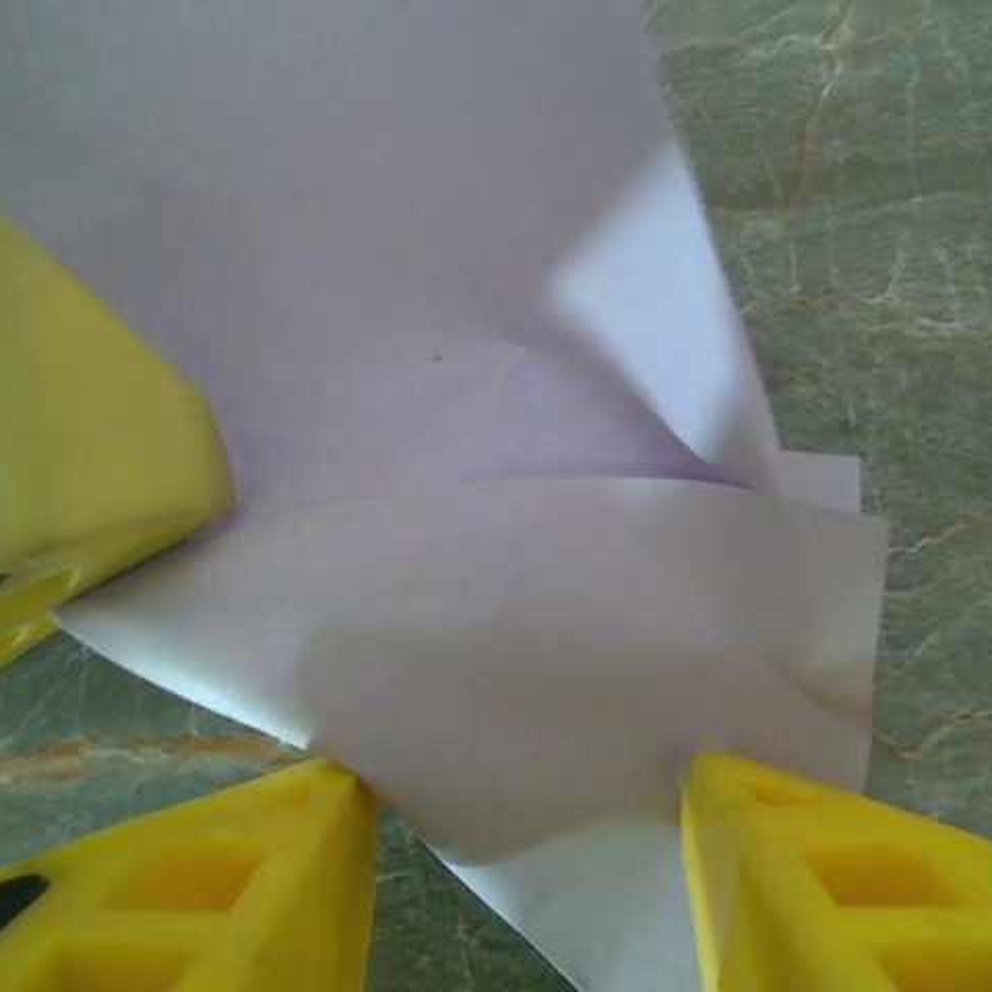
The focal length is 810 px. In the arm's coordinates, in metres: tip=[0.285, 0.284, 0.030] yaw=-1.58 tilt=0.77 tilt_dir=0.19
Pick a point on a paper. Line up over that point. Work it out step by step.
Paper: pixel (521, 567)
Going straight down, the gripper lands at: (547, 789)
Gap right in the picture ≈ -0.002 m
Gap up in the picture ≈ 0.027 m
Picture right, in the arm's axes = (cos(yaw), sin(yaw)) = (cos(-1.58), sin(-1.58)) = (-0.009, -1.000)
Picture up, in the arm's axes = (-sin(yaw), cos(yaw)) = (1.000, -0.009)
Move = gap right × picture right + gap up × picture up = -0.002 × (-0.009, -1.000) + 0.027 × (1.000, -0.009) = (0.027, 0.002) m
Goal = tip + move = (0.285, 0.284) + (0.027, 0.002) = (0.312, 0.286) m
Distance to move = √(0.027² + 0.002²) = 0.027 m
Already lined up (within 0.02 m)? 0.027 ≥ 0.02, so no
